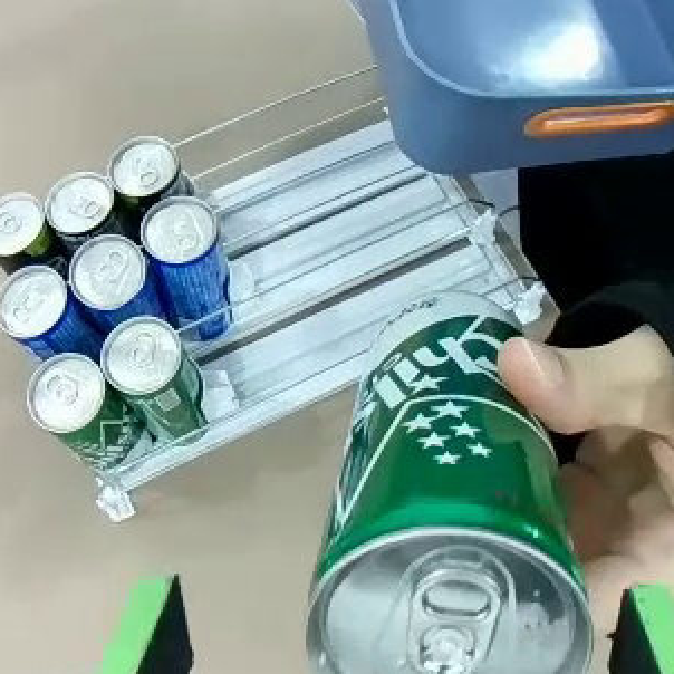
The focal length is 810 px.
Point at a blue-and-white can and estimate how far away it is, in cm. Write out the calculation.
Pixel: (177, 233)
Opposite edges: (162, 278), (223, 257)
Span in pixels = sqrt((223 - 162)**2 + (278 - 257)**2) = 65 px
Real span ~ 4.4 cm
Distance = focal length * real span / span in pixels = 810 * 4.4 / 65 = 54.8 cm
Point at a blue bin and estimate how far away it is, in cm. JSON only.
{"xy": [559, 10], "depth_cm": 46.2}
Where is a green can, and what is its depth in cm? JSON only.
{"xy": [72, 402], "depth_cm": 47.4}
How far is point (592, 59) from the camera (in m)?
0.454
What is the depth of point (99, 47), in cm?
74.1
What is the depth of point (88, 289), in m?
0.499
